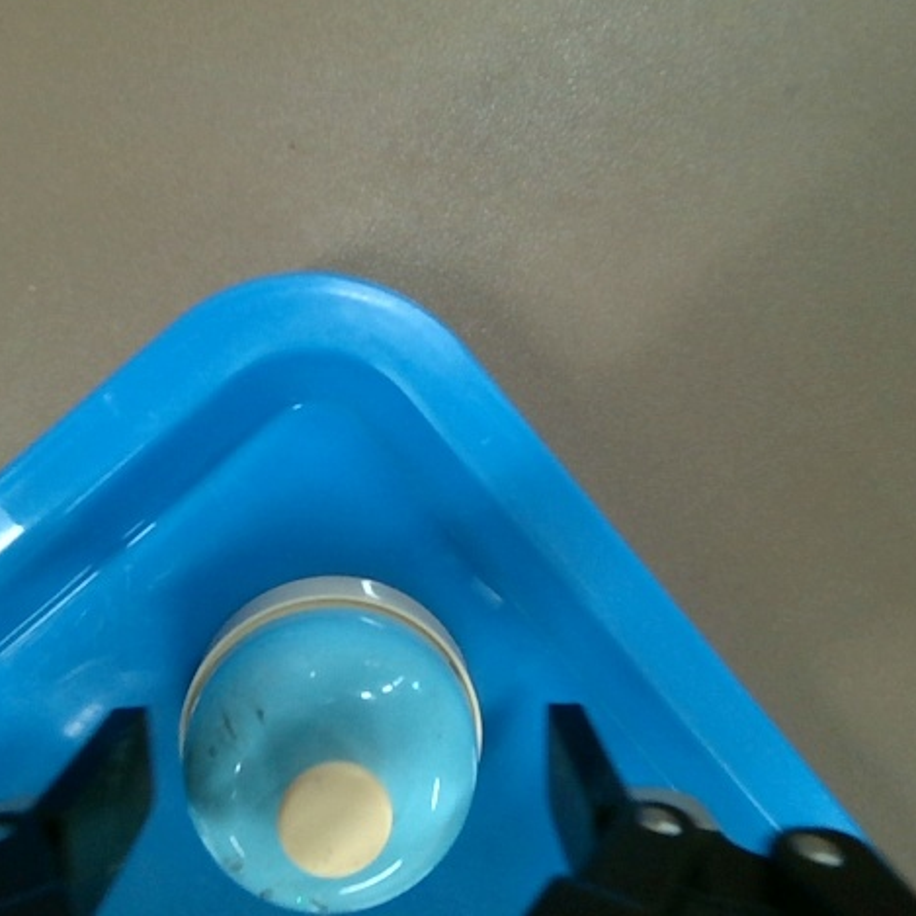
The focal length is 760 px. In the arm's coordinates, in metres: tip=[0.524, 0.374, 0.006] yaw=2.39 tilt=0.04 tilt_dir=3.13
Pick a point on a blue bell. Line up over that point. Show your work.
Blue bell: pixel (333, 737)
Where the gripper would land: (347, 725)
Gap right in the picture ≈ -0.002 m
Gap up in the picture ≈ 0.011 m
Picture right, in the arm's axes = (cos(yaw), sin(yaw)) = (cos(2.39), sin(2.39)) = (-0.731, 0.683)
Picture up, in the arm's axes = (-sin(yaw), cos(yaw)) = (-0.683, -0.731)
Move = gap right × picture right + gap up × picture up = -0.002 × (-0.731, 0.683) + 0.011 × (-0.683, -0.731) = (-0.006, -0.009) m
Target = tip + move = (0.524, 0.374) + (-0.006, -0.009) = (0.518, 0.365) m
Length of the move = √((-0.006)² + (-0.009)²) = 0.011 m
Lined up already (within 0.02 m)? 0.011 < 0.02, so yes
